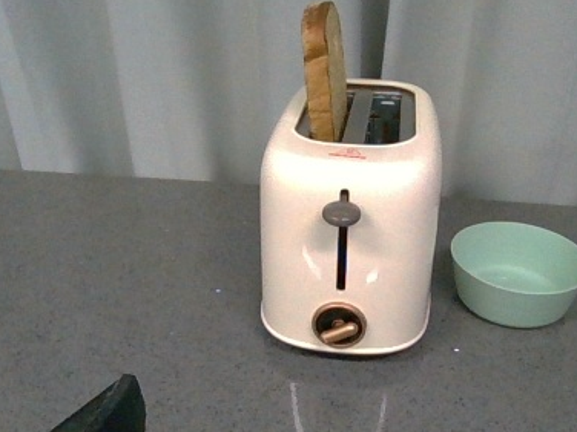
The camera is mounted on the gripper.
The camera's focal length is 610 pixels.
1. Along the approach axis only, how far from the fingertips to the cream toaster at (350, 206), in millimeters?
275 mm
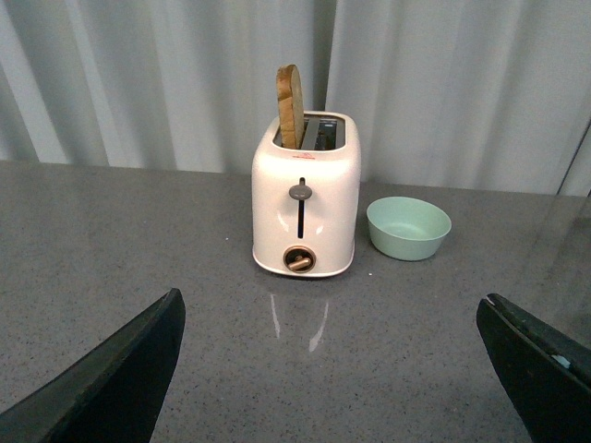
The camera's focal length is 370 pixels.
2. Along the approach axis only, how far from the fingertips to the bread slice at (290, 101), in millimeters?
364 mm
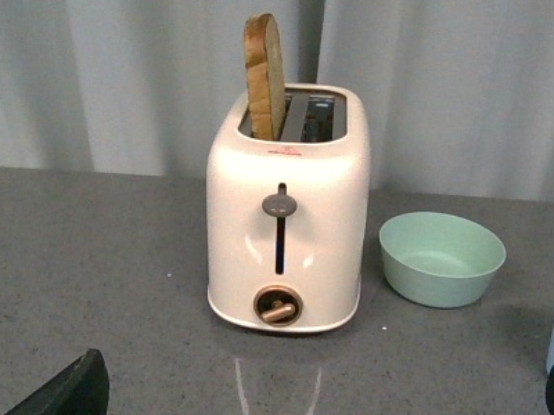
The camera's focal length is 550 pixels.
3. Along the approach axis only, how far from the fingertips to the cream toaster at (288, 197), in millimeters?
275 mm
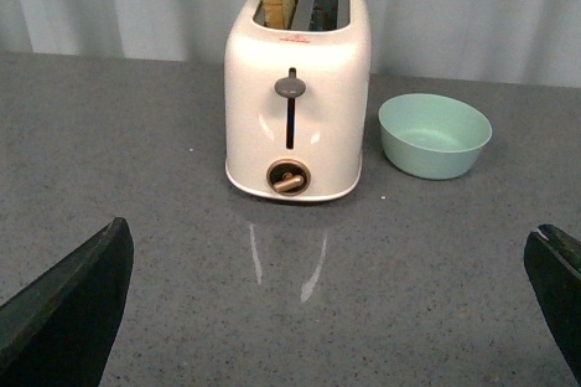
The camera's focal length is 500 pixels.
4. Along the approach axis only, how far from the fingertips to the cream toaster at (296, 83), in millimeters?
274 mm
